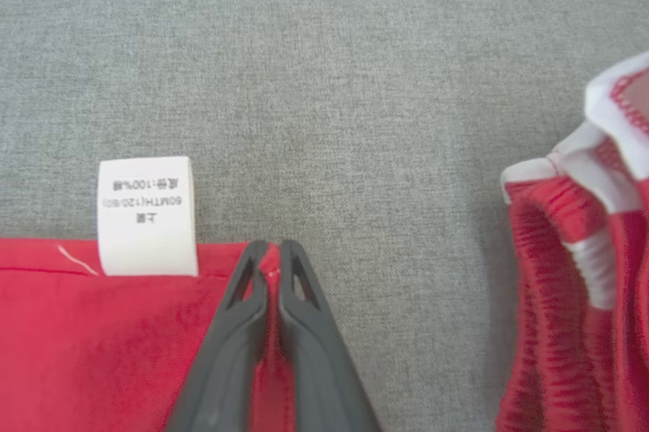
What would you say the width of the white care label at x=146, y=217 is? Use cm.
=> ~2.5 cm
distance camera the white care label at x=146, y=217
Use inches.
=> ~3.9 in
